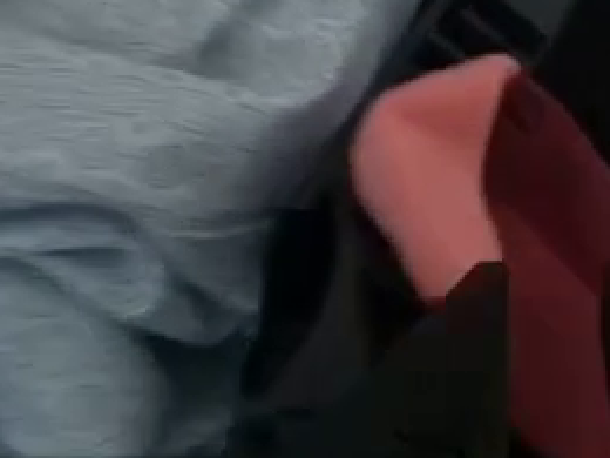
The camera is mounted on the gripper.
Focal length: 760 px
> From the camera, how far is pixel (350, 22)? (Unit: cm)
about 15.1 cm
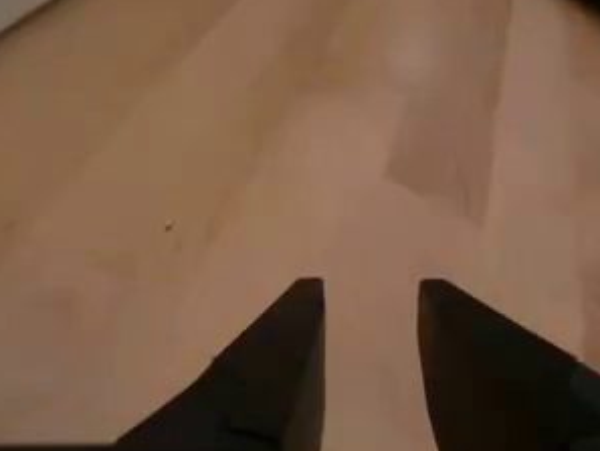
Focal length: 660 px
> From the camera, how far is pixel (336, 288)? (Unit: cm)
about 20.1 cm
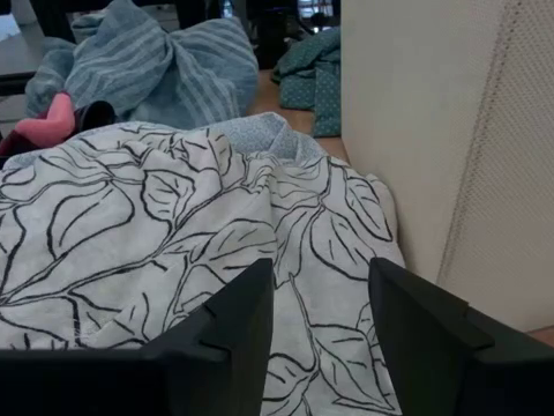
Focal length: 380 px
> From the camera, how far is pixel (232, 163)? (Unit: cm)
about 21.8 cm
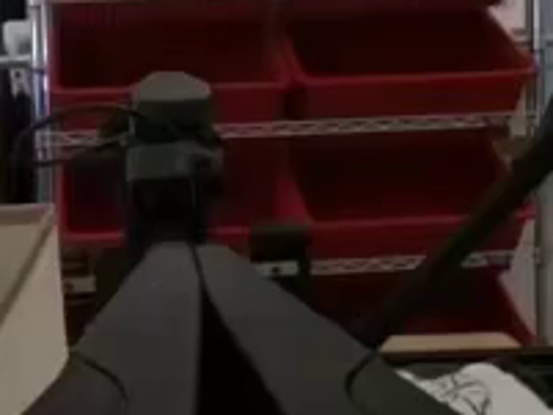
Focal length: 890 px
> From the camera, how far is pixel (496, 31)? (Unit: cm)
about 233.7 cm
